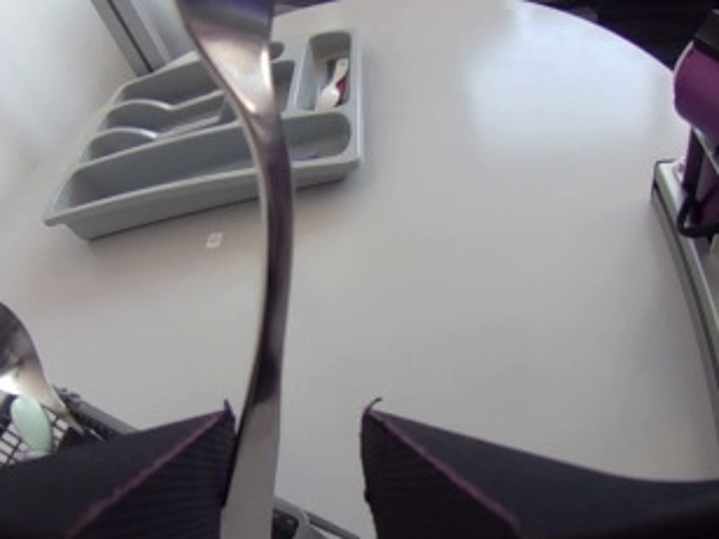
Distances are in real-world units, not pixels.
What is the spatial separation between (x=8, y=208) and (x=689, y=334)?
876 mm

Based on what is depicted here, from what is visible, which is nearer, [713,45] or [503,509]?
[503,509]

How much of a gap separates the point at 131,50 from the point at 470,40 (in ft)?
1.930

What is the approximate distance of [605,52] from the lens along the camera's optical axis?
52.5cm

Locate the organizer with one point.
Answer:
(201, 124)

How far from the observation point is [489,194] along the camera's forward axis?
0.435 m

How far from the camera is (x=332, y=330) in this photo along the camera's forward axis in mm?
390

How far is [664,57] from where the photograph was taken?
1.642 meters

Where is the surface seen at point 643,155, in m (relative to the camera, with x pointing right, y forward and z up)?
(0.255, 0.416, 0.101)

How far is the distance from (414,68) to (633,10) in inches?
76.04

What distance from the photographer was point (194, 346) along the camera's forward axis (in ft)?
1.363

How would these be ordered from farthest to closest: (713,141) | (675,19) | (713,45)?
1. (675,19)
2. (713,141)
3. (713,45)

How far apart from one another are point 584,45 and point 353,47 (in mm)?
278

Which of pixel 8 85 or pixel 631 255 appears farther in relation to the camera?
pixel 8 85

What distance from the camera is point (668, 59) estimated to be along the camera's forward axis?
1.627 m

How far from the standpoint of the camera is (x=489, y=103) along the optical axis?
1.681 feet

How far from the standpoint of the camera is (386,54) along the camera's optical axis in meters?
0.633

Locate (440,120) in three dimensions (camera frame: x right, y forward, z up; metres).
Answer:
(0.083, 0.516, 0.150)

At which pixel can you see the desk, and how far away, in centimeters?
(507, 253), 39.2 centimeters
